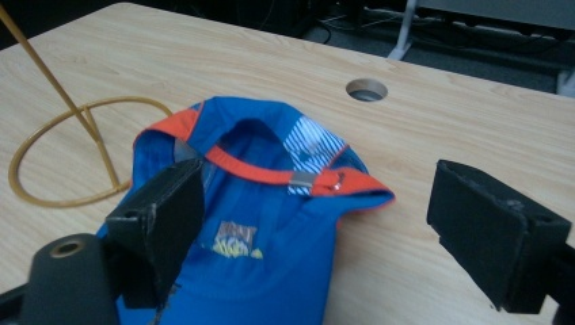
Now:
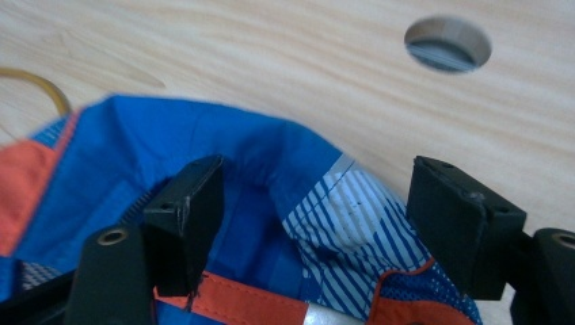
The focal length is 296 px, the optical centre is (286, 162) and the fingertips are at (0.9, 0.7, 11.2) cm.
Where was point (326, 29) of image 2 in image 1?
[307, 83]
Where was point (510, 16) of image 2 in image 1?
[398, 79]
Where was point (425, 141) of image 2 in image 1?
[351, 127]
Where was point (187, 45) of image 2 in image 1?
[233, 88]
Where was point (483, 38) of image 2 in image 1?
[385, 88]
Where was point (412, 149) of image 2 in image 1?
[345, 130]
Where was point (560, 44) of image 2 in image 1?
[419, 91]
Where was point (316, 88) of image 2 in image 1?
[301, 107]
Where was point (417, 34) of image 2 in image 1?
[355, 87]
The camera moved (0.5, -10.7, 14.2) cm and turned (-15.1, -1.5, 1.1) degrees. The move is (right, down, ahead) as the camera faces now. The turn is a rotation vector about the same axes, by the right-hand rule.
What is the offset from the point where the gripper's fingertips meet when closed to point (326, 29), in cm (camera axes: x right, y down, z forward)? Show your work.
In image 1: (307, 83)
Lens distortion: small
With the camera's turn undone = (307, 83) rotated by (15.1, 1.5, -1.1) degrees = (315, -10)
Parallax in y = -10 - 29 = -39 px
Pixels from centre = -10 - 162 = -172 px
Depth = (focal length · move down - pixels from centre · move ahead) / parallax = (296 · (-10.7) - (-172) · 14.2) / (-39) = (-3167.2 - (-2442.4)) / (-39) = -724.8 / (-39) = 18.6 cm
Right of the camera = (x - centre x) · depth / focal length = (326 - 286) · 18.6 / 296 = 2.5 cm
Down from the camera = (y - centre y) · depth / focal length = (29 - 162) · 18.6 / 296 = -8.4 cm
Offset = (right, down, depth) - fingertips = (2.5, -8.4, 18.6) - (0.9, 0.7, 11.2) = (1.6, -9.1, 7.4) cm
If I closed now, would that point be between the fingertips? no
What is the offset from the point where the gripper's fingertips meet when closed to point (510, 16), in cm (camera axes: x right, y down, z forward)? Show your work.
In image 1: (398, 79)
Lens distortion: small
With the camera's turn undone = (398, 79) rotated by (15.1, 1.5, -1.1) degrees = (419, -18)
Parallax in x = 419 - 510 = -91 px
Pixels from centre = 419 - 286 = 133 px
Depth = (focal length · move right - pixels from centre · move ahead) / parallax = (296 · 0.5 - 133 · 14.2) / (-91) = (148 - 1888.6) / (-91) = -1740.6 / (-91) = 19.1 cm
Right of the camera ≈ 14.6 cm
Down from the camera ≈ -9.5 cm
Offset = (right, down, depth) - fingertips = (14.6, -9.5, 19.1) - (0.9, 0.7, 11.2) = (13.7, -10.2, 7.9) cm
If I closed now, would that point be between the fingertips? no
